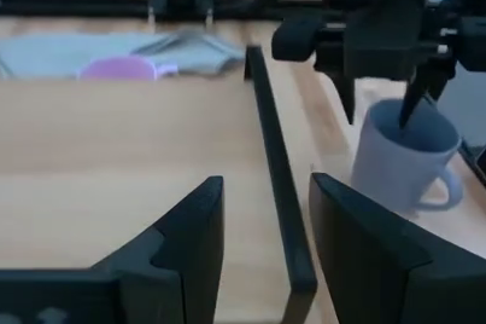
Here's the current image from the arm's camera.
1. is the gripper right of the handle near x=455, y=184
no
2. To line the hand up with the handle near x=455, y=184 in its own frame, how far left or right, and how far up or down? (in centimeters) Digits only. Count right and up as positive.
(23.2, -14.8)
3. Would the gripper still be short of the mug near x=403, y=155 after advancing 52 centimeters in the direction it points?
no
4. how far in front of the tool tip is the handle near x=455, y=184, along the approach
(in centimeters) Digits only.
27.5
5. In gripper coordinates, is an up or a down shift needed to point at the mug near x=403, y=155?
down
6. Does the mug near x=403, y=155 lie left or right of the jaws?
right
